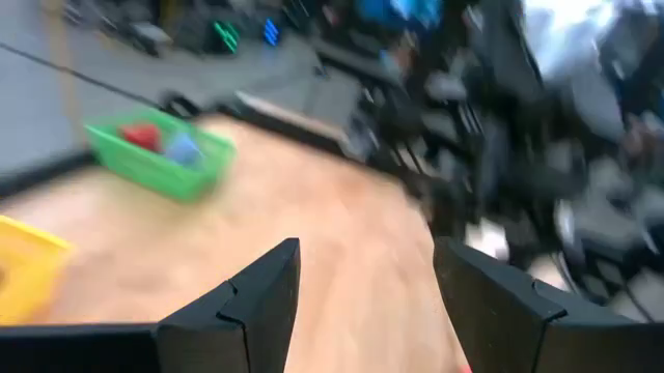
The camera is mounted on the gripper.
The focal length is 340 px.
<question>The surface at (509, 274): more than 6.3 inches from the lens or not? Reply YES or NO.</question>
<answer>NO</answer>
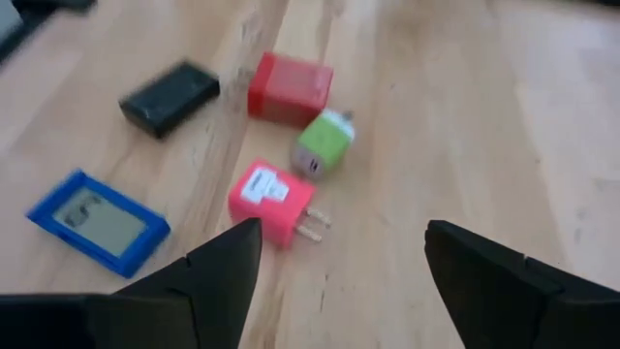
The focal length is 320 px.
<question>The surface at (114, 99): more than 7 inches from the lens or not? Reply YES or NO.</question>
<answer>YES</answer>
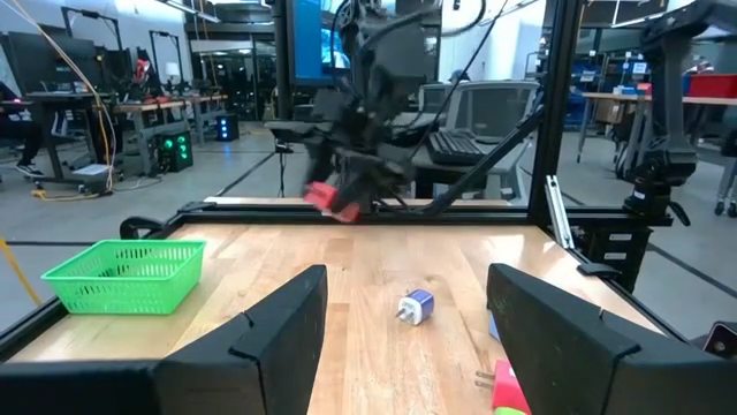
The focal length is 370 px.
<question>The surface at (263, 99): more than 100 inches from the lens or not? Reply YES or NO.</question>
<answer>YES</answer>
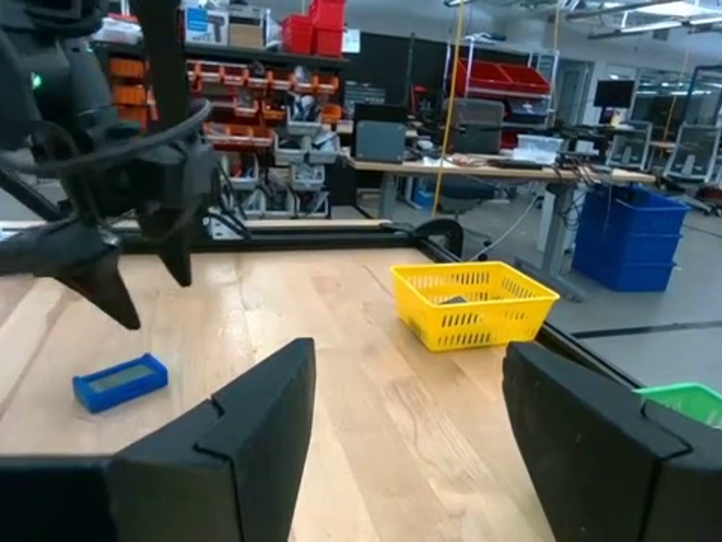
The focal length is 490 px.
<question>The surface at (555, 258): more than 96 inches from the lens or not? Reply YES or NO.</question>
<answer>YES</answer>
